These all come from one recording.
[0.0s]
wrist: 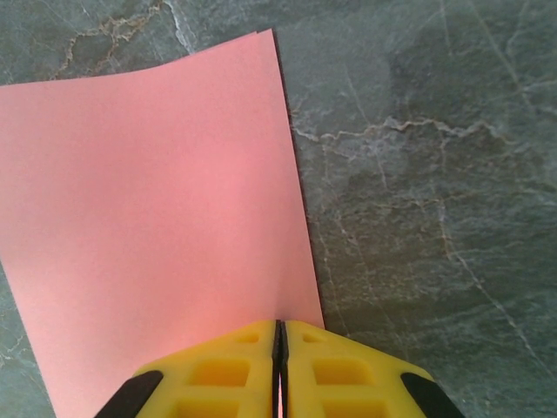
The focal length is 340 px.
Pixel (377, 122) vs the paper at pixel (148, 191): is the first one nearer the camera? Yes
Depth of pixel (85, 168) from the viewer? About 10.4 centimetres
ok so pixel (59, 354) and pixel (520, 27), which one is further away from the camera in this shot Pixel (59, 354)
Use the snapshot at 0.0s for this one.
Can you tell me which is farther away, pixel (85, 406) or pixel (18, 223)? Pixel (85, 406)
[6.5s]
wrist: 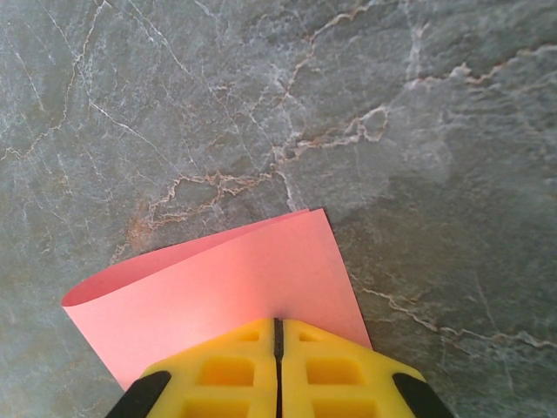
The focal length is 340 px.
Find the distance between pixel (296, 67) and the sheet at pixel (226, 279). About 5.3 centimetres
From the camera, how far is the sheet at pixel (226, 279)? About 8.8 centimetres
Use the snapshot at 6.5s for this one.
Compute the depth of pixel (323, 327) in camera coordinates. About 8.2 centimetres
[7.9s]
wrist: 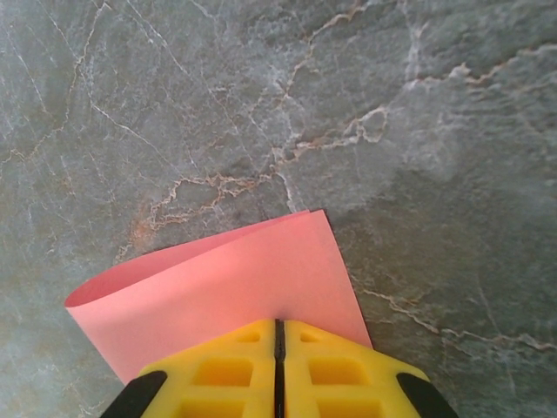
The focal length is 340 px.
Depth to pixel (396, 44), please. About 5.9 centimetres
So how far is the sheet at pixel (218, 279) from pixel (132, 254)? About 4.9 centimetres
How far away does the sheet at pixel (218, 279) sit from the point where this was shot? About 8.8 centimetres
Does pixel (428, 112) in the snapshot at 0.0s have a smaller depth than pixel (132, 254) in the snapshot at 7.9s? Yes
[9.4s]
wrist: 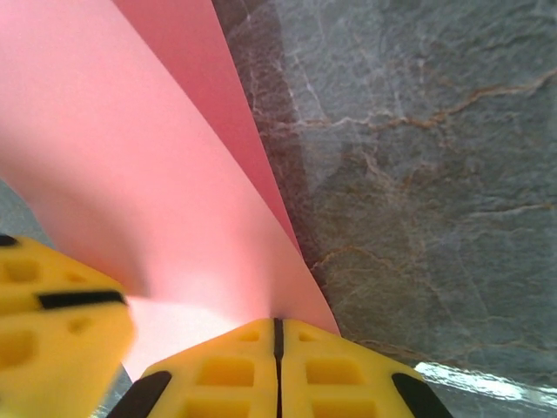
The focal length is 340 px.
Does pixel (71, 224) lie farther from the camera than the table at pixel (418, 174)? Yes
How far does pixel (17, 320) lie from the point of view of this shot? About 8.2 centimetres
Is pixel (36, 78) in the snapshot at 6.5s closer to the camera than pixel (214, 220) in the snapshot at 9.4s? No
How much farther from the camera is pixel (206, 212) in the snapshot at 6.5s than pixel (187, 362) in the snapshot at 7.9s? 2.8 centimetres
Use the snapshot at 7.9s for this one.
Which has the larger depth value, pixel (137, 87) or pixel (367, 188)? Pixel (137, 87)
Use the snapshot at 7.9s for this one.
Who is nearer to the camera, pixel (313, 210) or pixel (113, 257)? Pixel (313, 210)
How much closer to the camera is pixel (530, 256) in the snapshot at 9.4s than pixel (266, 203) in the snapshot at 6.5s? 2.4 centimetres
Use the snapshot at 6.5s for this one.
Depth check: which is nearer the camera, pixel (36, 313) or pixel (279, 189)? Pixel (279, 189)
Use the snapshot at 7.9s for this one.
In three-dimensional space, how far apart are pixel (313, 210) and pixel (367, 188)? About 1.4 centimetres
